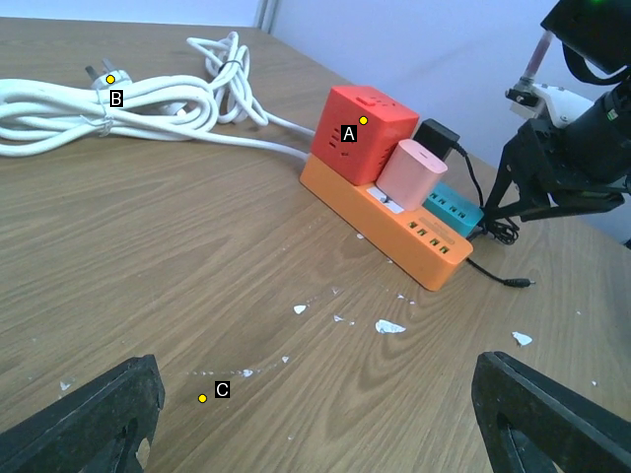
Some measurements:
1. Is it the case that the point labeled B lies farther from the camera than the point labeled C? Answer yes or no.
Yes
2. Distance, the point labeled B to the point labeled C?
0.277 m
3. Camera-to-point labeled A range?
0.294 m
